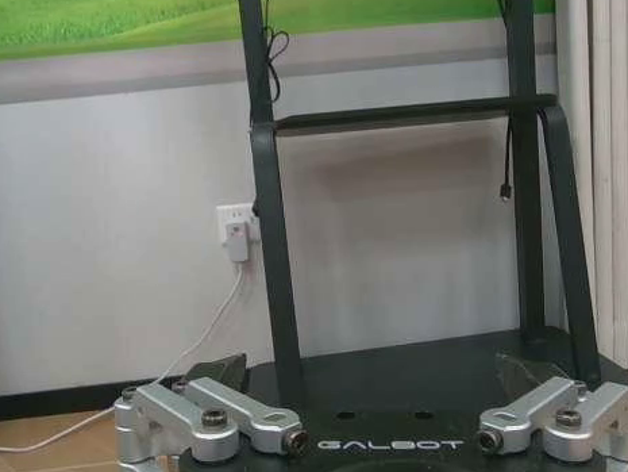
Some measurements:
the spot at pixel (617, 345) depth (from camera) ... 106 cm
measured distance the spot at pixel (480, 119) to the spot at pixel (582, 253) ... 34 cm
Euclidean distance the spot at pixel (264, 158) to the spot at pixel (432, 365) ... 53 cm
